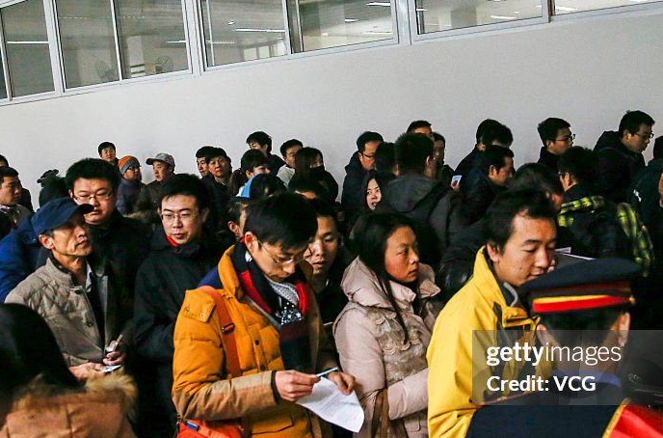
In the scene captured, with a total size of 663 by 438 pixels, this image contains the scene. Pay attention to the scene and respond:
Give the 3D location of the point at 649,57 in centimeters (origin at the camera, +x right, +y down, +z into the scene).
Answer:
(271, -138, 697)

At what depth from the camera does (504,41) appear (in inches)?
309

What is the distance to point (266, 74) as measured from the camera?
9795 mm

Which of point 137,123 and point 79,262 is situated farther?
point 137,123

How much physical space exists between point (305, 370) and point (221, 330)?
0.33 metres

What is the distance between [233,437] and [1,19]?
499 inches

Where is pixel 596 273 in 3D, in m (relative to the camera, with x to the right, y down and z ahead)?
(0.57, 0.12, 1.75)

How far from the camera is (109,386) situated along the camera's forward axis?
1957 mm

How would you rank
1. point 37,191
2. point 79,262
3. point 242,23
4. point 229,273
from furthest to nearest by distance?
point 37,191, point 242,23, point 79,262, point 229,273

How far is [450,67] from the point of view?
821cm

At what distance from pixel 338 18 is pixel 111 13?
3.83 metres

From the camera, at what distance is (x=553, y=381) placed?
171cm

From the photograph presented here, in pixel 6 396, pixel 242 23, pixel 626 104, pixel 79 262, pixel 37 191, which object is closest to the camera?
pixel 6 396

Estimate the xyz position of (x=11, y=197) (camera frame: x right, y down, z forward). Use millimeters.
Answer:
(-2343, -154, 6197)

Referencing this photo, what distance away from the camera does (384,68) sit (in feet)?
28.6

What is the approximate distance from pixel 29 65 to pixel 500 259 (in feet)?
40.3

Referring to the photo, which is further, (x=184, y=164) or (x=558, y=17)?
(x=184, y=164)

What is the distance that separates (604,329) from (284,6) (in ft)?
27.6

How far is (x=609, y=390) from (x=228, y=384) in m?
1.19

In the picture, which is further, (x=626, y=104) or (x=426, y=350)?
(x=626, y=104)

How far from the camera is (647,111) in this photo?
276 inches

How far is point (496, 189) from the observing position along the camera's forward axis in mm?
4653

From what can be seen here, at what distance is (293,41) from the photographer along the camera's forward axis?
965cm
